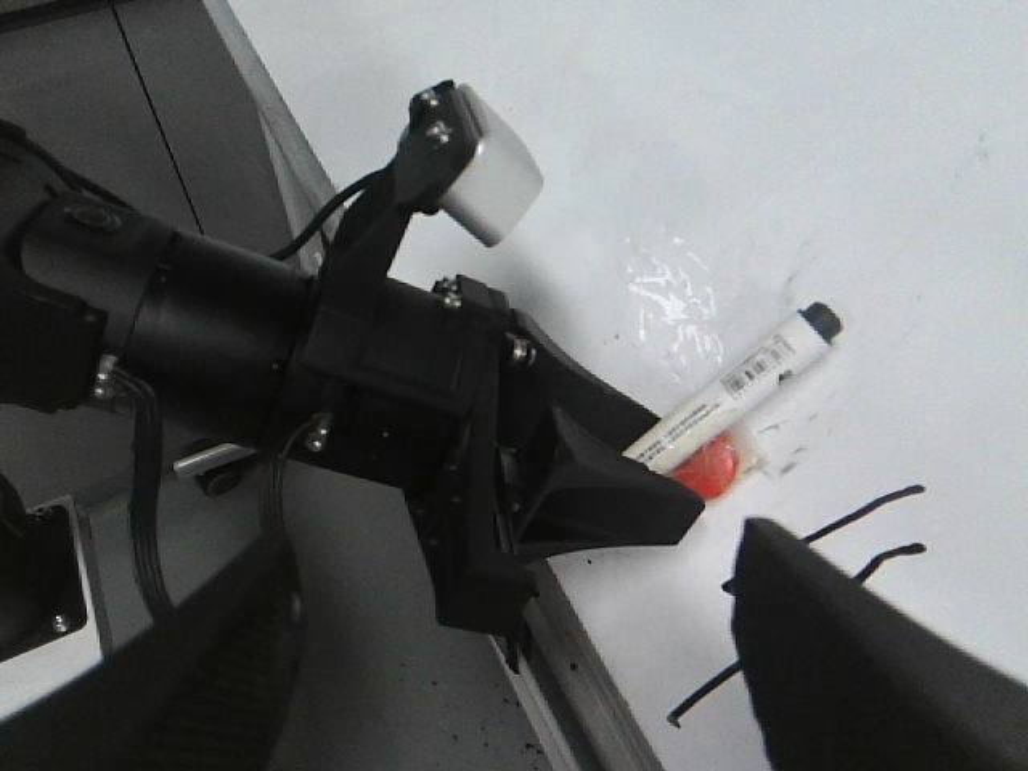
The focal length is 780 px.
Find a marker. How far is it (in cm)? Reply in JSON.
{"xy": [805, 336], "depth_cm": 26.1}
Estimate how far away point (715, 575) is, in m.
0.280
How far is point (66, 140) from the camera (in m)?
0.815
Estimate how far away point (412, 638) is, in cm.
103.8
